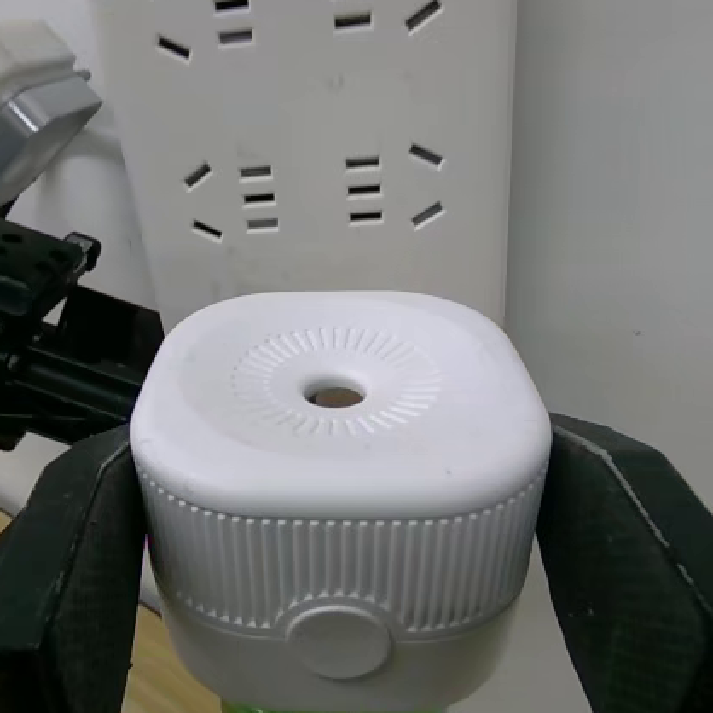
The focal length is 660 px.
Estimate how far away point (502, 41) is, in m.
0.12
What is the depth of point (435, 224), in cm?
13.7
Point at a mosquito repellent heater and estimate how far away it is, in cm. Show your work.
Pixel: (338, 473)
Opposite edges: (144, 502), (539, 502)
Apparent span = 539 - 144 = 395 px
True span ≈ 5.0 cm
Distance from the camera = focal length * true span / apparent span = 660 * 5.0 / 395 = 8.4 cm
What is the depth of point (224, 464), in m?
0.08
